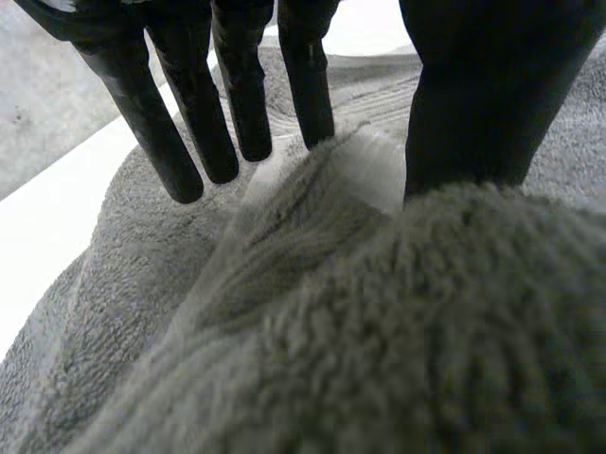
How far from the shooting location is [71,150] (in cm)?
60.7

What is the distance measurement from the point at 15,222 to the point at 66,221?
93mm

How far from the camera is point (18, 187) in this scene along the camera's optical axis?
1.815ft

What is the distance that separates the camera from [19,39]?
54.7 centimetres

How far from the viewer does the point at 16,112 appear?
548mm

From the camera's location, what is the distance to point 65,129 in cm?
60.2

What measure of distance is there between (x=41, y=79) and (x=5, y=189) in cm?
17.9

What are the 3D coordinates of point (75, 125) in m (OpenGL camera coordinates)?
(-0.380, 0.175, -0.613)

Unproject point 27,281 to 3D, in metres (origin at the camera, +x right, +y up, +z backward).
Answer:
(-0.256, -0.048, -0.342)

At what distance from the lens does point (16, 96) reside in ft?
1.795

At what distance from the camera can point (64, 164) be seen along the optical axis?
0.567 meters

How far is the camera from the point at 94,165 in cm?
52.3

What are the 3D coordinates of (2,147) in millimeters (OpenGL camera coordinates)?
(-440, 121, -537)

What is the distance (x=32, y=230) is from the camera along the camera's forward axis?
41.9 centimetres

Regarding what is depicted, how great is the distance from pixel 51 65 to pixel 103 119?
104 millimetres
